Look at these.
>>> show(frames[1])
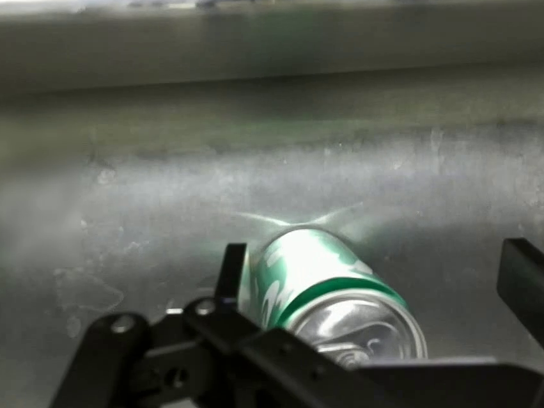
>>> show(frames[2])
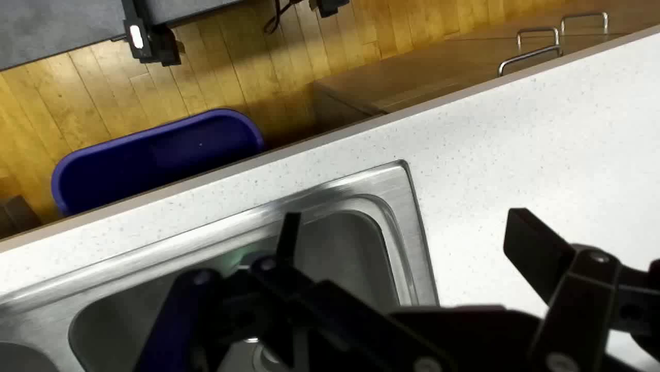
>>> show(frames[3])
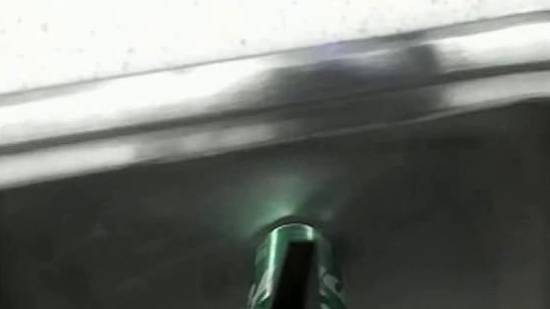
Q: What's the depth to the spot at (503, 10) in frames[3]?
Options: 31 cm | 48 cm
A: 31 cm
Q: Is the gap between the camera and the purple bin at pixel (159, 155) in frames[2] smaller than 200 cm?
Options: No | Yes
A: Yes
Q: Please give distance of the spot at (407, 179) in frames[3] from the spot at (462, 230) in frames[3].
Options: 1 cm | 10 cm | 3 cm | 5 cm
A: 5 cm
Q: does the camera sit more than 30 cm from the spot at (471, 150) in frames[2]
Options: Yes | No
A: Yes
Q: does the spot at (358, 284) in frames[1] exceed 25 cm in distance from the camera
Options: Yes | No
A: No
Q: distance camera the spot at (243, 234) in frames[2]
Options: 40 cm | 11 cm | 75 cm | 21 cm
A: 40 cm
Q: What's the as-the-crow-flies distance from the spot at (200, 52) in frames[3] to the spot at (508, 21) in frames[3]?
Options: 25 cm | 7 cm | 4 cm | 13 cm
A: 13 cm
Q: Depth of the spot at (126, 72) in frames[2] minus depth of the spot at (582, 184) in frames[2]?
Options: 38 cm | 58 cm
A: 58 cm
